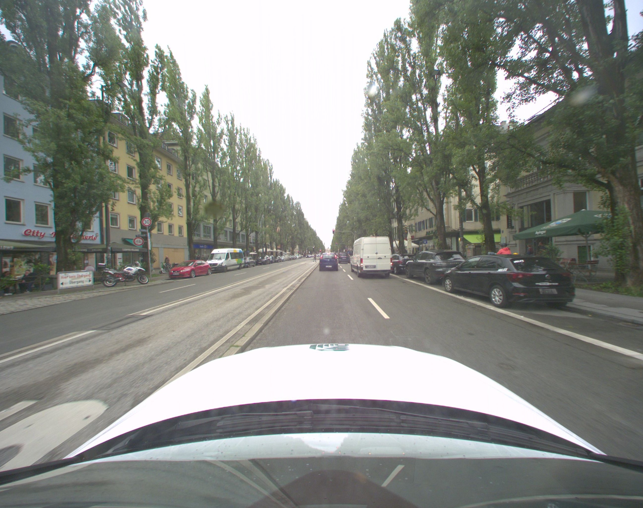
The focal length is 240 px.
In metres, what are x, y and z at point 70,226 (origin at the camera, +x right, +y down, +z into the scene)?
(-15.61, -1.57, 14.67)

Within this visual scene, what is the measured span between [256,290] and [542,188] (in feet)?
63.3

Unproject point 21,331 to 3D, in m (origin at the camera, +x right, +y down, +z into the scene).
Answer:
(-7.05, 1.81, 5.58)

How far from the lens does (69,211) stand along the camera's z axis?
14.3 metres

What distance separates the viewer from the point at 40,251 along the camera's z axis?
1308cm

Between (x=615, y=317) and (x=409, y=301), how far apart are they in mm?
4338

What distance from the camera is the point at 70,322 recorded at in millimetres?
6171

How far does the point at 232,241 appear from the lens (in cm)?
5084

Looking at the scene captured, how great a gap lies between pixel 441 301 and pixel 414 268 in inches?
236

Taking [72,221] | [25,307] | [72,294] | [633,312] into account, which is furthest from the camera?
[72,221]

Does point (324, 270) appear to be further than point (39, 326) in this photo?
Yes

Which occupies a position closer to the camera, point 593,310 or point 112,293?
point 593,310

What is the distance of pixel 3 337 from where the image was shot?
16.6 ft

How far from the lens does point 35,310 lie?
8320mm

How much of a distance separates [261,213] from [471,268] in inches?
2096

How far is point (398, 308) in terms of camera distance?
6.56 m

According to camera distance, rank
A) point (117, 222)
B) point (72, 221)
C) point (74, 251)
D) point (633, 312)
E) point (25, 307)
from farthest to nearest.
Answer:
point (117, 222) → point (74, 251) → point (72, 221) → point (25, 307) → point (633, 312)

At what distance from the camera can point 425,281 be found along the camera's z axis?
1234cm

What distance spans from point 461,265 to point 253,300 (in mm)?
7139

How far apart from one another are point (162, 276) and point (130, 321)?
18963mm

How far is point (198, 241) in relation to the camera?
1550 inches

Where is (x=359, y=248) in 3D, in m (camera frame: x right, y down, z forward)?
(2.11, -0.27, 15.03)

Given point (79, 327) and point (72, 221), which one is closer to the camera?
point (79, 327)
